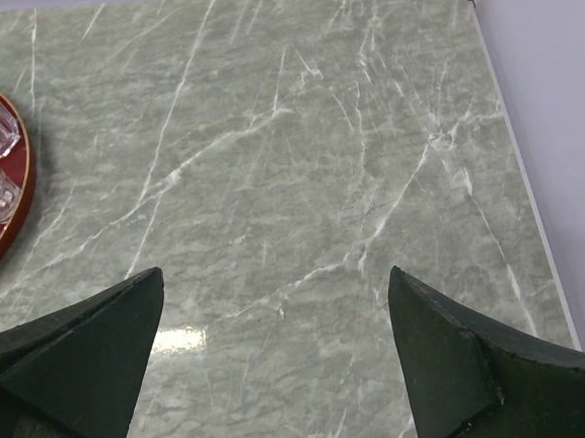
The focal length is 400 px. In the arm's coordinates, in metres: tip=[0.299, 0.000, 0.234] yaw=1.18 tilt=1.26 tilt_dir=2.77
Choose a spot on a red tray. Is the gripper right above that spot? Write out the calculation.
Red tray: pixel (19, 166)
Spot straight below the gripper: (297, 346)
Offset right in the image ≈ -0.302 m
Offset up in the image ≈ 0.185 m
Image right, in the arm's axes = (cos(yaw), sin(yaw)) = (cos(1.18), sin(1.18)) = (0.381, 0.925)
Image up, in the arm's axes = (-sin(yaw), cos(yaw)) = (-0.925, 0.381)
Move = offset right × image right + offset up × image up = -0.302 × (0.381, 0.925) + 0.185 × (-0.925, 0.381) = (-0.286, -0.209) m
Goal = tip + move = (0.299, 0.000) + (-0.286, -0.209) = (0.013, -0.209) m
Distance to move = √((-0.286)² + (-0.209)²) = 0.354 m
Lined up (within 0.02 m)? 0.354 ≥ 0.02, so no
